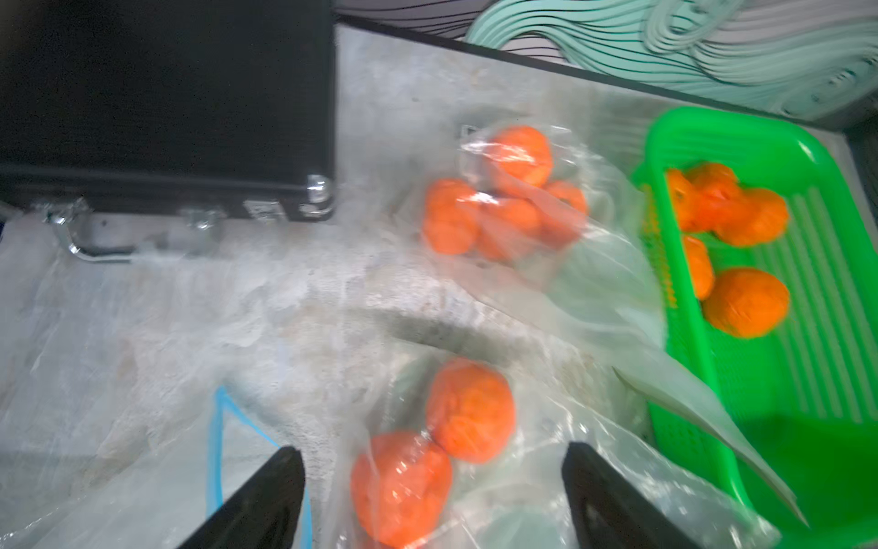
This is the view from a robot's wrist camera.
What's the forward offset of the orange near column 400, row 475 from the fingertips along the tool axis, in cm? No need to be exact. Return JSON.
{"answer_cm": 8}
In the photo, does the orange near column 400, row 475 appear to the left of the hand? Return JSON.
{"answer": true}
